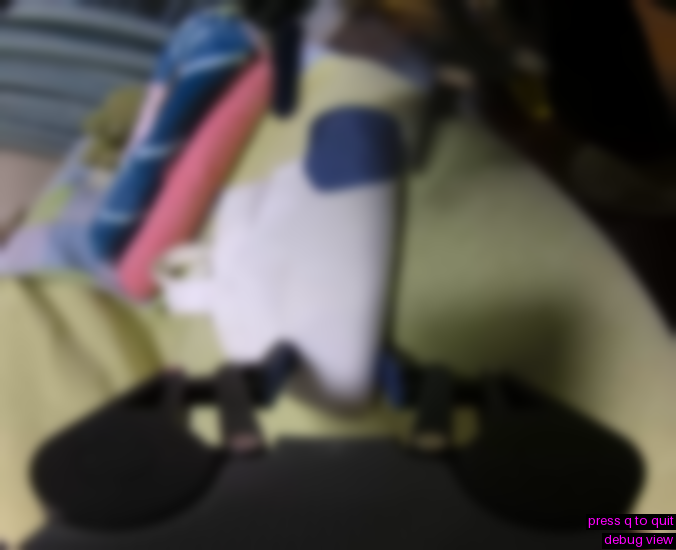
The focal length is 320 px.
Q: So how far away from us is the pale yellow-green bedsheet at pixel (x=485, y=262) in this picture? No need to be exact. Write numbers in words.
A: one hundred thirty-eight millimetres
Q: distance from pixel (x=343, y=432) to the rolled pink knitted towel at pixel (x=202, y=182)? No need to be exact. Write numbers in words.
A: three hundred ninety-four millimetres
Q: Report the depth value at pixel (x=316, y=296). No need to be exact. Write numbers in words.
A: one hundred fifty-seven millimetres
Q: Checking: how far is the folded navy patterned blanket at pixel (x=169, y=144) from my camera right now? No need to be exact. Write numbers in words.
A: three hundred sixty-eight millimetres
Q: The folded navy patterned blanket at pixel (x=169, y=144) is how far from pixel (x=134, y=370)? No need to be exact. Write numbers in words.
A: three hundred eighty-seven millimetres
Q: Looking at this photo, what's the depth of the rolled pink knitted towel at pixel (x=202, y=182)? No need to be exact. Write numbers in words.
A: four hundred fourteen millimetres
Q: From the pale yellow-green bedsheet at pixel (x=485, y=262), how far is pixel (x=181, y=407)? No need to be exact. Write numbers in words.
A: one hundred thirty-seven millimetres
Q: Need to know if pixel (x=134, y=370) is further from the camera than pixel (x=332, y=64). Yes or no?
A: yes
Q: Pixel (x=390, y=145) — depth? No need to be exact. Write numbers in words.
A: one hundred sixty-three millimetres
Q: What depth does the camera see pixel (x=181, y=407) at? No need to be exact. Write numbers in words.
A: seventy-nine millimetres
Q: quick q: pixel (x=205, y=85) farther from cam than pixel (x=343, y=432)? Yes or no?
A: yes
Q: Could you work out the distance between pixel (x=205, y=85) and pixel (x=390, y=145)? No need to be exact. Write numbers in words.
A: three hundred nine millimetres
